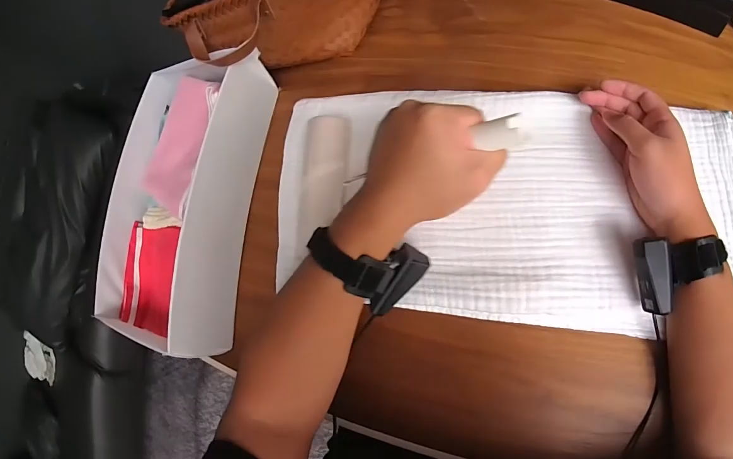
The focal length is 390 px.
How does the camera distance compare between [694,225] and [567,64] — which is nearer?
[694,225]

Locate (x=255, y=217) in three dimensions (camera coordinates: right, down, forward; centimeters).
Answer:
(-14.8, -1.6, 49.9)

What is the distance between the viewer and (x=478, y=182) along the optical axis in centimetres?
28.7

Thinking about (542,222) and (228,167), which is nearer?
(542,222)

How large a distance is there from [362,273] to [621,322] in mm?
248

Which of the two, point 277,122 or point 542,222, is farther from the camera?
point 277,122

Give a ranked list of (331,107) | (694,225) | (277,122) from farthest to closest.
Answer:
(277,122) → (331,107) → (694,225)

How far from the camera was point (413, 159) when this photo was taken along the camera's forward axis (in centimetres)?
28.7

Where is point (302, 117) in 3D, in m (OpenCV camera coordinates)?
(-0.083, -0.138, 0.466)

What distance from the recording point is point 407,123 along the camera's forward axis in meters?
0.289

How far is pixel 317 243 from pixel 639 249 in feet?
0.895

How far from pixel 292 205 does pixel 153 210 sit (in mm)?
241

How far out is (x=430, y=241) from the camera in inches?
15.24

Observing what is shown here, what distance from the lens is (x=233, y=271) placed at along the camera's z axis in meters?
0.475

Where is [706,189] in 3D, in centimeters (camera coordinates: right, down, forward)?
(34.5, -4.7, 28.4)

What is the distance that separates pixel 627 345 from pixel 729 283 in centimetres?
12.3

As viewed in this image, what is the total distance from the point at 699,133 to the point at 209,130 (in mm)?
555

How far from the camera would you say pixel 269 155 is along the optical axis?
1.679ft

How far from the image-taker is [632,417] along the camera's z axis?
0.287 m

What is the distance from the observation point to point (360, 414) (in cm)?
39.4

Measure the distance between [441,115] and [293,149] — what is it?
228 mm

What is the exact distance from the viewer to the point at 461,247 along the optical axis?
1.231ft

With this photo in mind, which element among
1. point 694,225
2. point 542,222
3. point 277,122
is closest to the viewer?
point 694,225
